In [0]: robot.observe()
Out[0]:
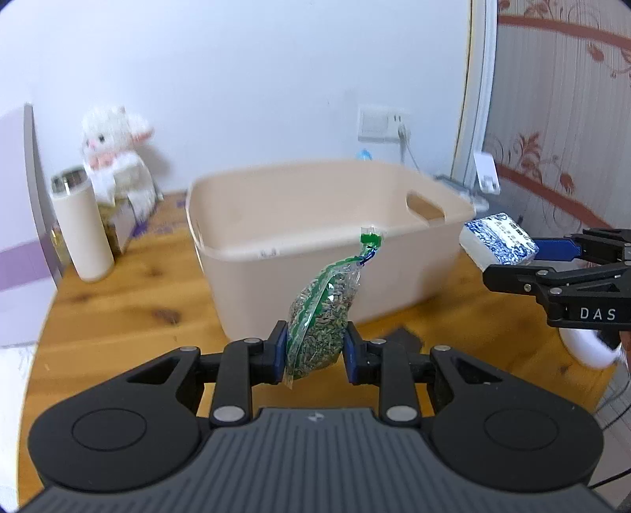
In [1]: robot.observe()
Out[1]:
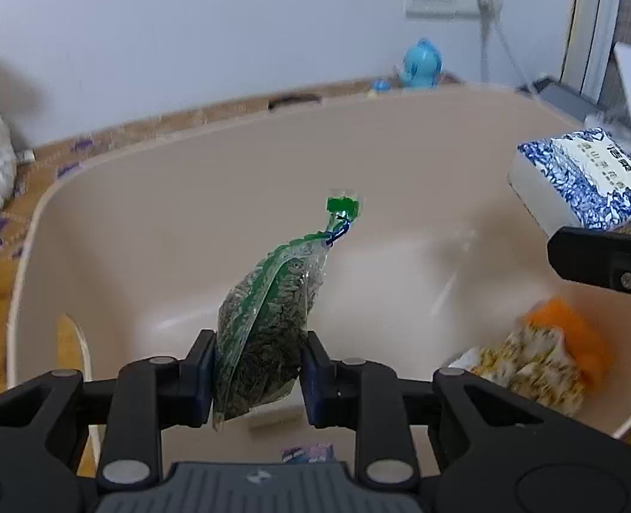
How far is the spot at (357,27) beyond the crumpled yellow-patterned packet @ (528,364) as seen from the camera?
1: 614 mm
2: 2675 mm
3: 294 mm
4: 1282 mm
3

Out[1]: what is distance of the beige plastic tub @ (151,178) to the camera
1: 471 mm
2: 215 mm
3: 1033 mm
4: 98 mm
2

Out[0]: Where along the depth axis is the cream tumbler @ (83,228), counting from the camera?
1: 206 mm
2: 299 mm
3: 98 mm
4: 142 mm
2

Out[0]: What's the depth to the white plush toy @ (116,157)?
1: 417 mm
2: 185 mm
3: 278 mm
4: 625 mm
1

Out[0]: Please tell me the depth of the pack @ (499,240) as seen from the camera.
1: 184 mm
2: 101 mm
1

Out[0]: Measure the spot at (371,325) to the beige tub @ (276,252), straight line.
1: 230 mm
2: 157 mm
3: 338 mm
2

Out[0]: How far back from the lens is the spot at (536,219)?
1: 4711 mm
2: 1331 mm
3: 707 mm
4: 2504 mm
3

